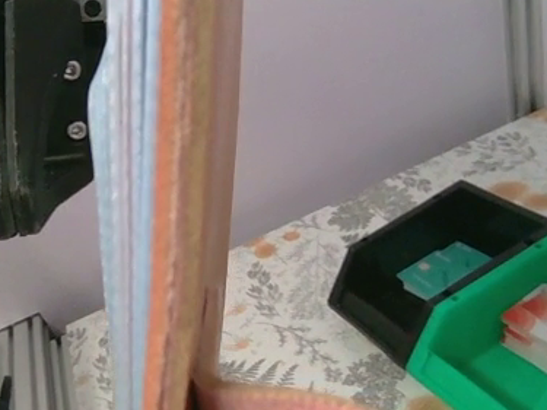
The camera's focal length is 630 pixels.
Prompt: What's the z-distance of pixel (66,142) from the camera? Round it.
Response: 20 centimetres

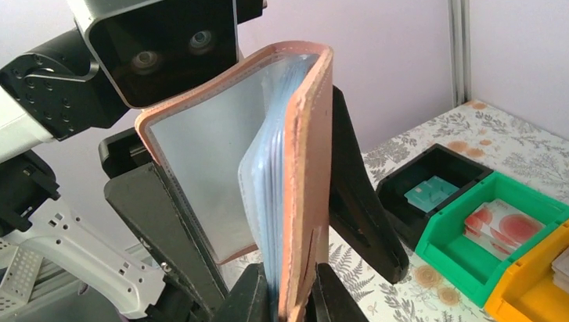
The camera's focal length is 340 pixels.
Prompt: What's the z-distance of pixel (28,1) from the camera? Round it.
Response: 52 centimetres

